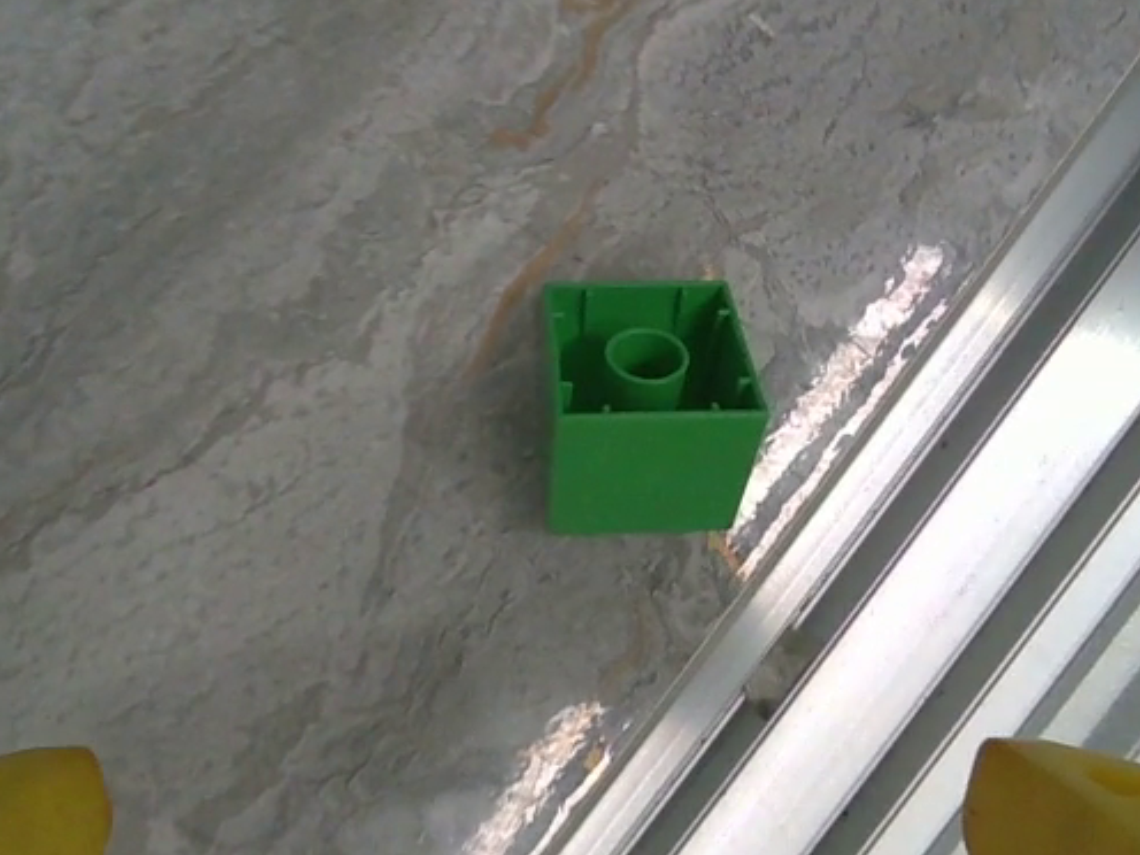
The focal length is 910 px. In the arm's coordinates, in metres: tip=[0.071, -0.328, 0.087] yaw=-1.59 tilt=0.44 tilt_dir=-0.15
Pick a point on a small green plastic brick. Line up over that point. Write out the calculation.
Small green plastic brick: at (646, 410)
Going straight down, the gripper lands at: (508, 647)
Gap right in the image ~ 0.021 m
Gap up in the image ~ 0.041 m
Image right, in the arm's axes = (cos(yaw), sin(yaw)) = (cos(-1.59), sin(-1.59)) = (-0.019, -1.000)
Image up, in the arm's axes = (-sin(yaw), cos(yaw)) = (1.000, -0.019)
Move = gap right * image right + gap up * image up = 0.021 * (-0.019, -1.000) + 0.041 * (1.000, -0.019) = (0.041, -0.022) m
Goal = tip + move = (0.071, -0.328) + (0.041, -0.022) = (0.112, -0.350) m
Distance to move = sqrt(0.041**2 + (-0.022)**2) = 0.047 m
Lined up to begin with (within 0.02 m)? 0.047 >= 0.02, so no
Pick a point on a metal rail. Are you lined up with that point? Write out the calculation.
Metal rail: at (968, 594)
Going straight down, the gripper lands at: (508, 647)
Gap right in the image ~ 0.086 m
Gap up in the image ~ 0.009 m
Image right, in the arm's axes = (cos(yaw), sin(yaw)) = (cos(-1.59), sin(-1.59)) = (-0.019, -1.000)
Image up, in the arm's axes = (-sin(yaw), cos(yaw)) = (1.000, -0.019)
Move = gap right * image right + gap up * image up = 0.086 * (-0.019, -1.000) + 0.009 * (1.000, -0.019) = (0.007, -0.086) m
Goal = tip + move = (0.071, -0.328) + (0.007, -0.086) = (0.078, -0.414) m
Distance to move = sqrt(0.007**2 + (-0.086)**2) = 0.086 m
Lined up (within 0.02 m)? 0.086 >= 0.02, so no
